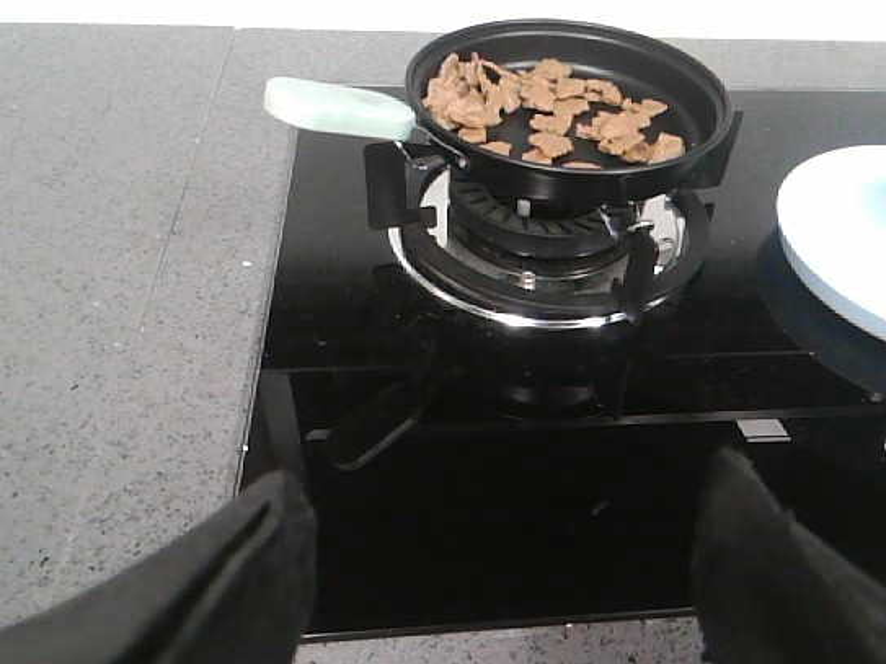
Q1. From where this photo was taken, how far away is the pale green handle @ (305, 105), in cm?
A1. 32

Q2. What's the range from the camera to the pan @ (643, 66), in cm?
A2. 45

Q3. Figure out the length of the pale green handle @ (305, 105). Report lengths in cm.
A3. 6

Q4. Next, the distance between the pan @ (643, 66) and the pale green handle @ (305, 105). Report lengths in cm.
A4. 22

